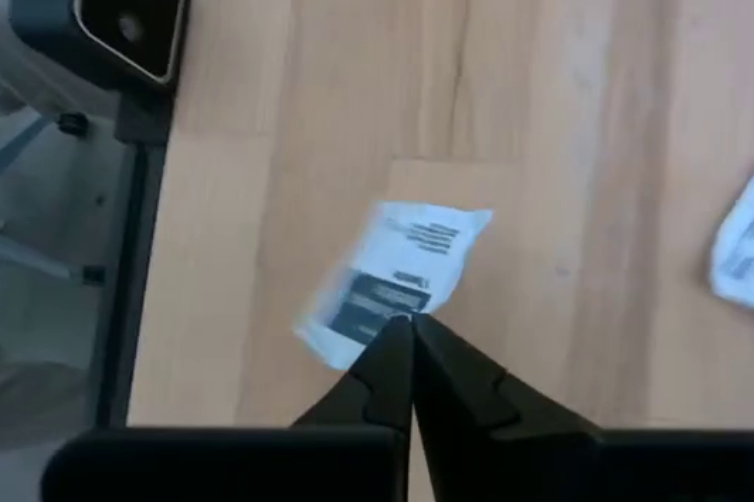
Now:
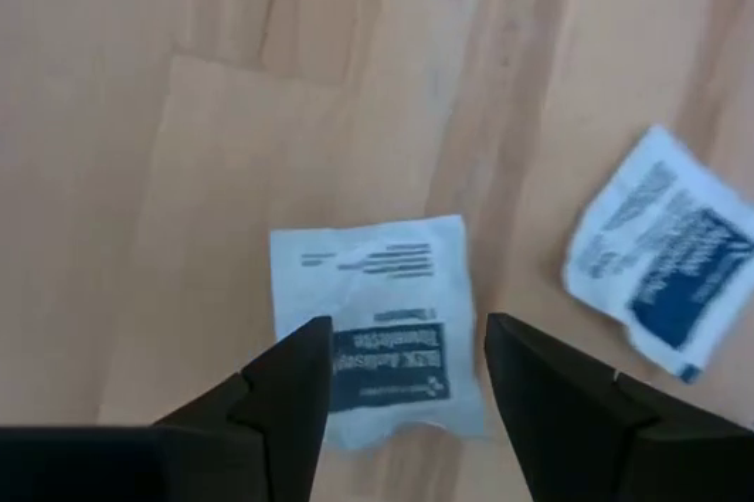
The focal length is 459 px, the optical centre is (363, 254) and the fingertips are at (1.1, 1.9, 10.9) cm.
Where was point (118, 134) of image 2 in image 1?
[360, 217]
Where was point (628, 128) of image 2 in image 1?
[748, 159]
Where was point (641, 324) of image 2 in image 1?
out of view
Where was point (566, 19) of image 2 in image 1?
[676, 84]
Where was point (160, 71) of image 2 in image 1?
[383, 172]
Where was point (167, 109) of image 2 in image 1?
[391, 197]
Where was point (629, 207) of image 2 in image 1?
out of view
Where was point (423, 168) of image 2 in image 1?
[578, 217]
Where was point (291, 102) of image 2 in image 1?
[474, 180]
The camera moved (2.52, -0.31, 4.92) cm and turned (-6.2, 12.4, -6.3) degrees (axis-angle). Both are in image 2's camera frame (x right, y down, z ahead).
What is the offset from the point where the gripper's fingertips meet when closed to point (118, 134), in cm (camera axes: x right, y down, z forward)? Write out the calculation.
Match in image 1: (360, 217)
Lens distortion: small
With the camera's turn undone = (360, 217) rotated by (6.2, -12.4, 6.3) degrees = (265, 159)
Shift in x = 265 - 118 = 147 px
Pixels from centre = 265 - 363 = -98 px
Depth = (focal length · move right - pixels from centre · move ahead) / shift = (459 · 2.52 - (-98) · 4.92) / 147 = (1156.68 - (-482.16)) / 147 = 1638.84 / 147 = 11.1 cm
Right of the camera = (x - centre x) · depth / focal length = (118 - 363) · 11.1 / 459 = -5.9 cm
Down from the camera = (y - centre y) · depth / focal length = (134 - 254) · 11.1 / 459 = -2.9 cm
Offset = (right, down, depth) - fingertips = (-5.9, -2.9, 11.1) - (1.1, 1.9, 10.9) = (-7.0, -4.8, 0.2) cm
Between the fingers? no
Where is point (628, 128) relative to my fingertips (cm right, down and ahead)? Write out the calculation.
Match in image 1: (748, 159)
Lens distortion: small
With the camera's turn undone = (748, 159) rotated by (6.2, -12.4, 6.3) degrees = (618, 156)
Shift in y = 156 - 128 = 28 px
Pixels from centre = 156 - 254 = -98 px
Depth = (focal length · move down - pixels from centre · move ahead) / shift = (459 · (-0.31) - (-98) · 4.92) / 28 = (-142.29 - (-482.16)) / 28 = 339.87 / 28 = 12.1 cm
Right of the camera = (x - centre x) · depth / focal length = (628 - 363) · 12.1 / 459 = 7.0 cm
Down from the camera = (y - centre y) · depth / focal length = (128 - 254) · 12.1 / 459 = -3.3 cm
Offset = (right, down, depth) - fingertips = (7.0, -3.3, 12.1) - (1.1, 1.9, 10.9) = (5.9, -5.2, 1.2) cm
Between the fingers? no
